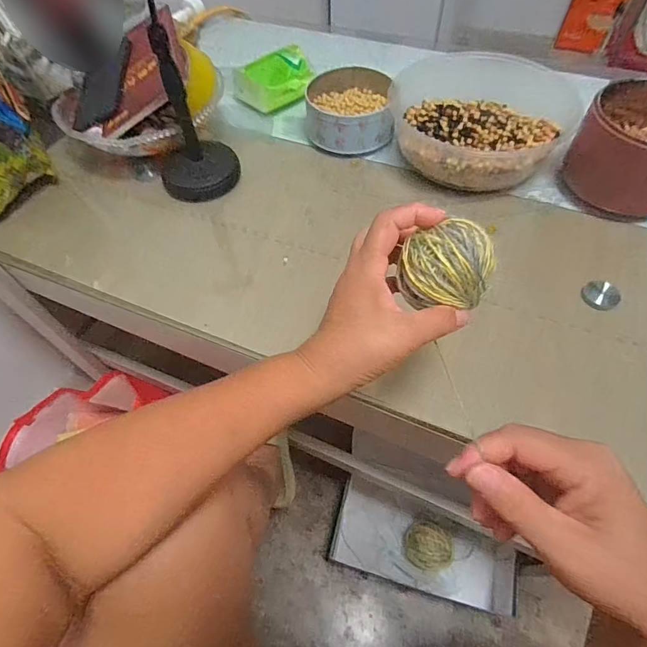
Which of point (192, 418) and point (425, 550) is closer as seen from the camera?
point (192, 418)

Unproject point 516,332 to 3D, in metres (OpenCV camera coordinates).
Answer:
(0.205, 0.009, 0.442)

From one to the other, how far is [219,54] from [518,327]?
856 mm

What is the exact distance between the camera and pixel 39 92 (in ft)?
1.894

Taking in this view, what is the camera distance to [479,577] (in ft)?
2.502

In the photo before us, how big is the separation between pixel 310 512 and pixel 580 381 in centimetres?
59.4

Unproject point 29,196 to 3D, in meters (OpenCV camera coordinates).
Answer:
(-0.408, -0.176, 0.571)

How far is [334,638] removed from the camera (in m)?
0.731

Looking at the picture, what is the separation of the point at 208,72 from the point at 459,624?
3.292 ft

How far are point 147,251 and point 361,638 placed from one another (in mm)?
767

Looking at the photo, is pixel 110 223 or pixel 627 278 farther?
pixel 110 223

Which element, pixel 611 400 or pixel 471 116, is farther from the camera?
pixel 471 116

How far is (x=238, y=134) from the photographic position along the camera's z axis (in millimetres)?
630

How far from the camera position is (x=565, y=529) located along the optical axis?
210 millimetres

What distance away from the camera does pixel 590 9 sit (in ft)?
5.380

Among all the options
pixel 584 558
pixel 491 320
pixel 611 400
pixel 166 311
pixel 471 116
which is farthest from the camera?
pixel 166 311

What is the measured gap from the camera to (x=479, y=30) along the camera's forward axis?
5.818 feet

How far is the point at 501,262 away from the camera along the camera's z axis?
496 mm

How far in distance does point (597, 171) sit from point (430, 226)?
37.7cm

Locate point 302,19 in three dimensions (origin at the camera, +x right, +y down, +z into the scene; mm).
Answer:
(-83, -1171, 1612)

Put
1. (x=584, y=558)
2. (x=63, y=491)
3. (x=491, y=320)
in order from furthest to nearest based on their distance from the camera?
(x=491, y=320), (x=63, y=491), (x=584, y=558)

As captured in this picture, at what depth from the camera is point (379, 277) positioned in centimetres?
27.9

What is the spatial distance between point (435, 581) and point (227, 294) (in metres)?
0.649
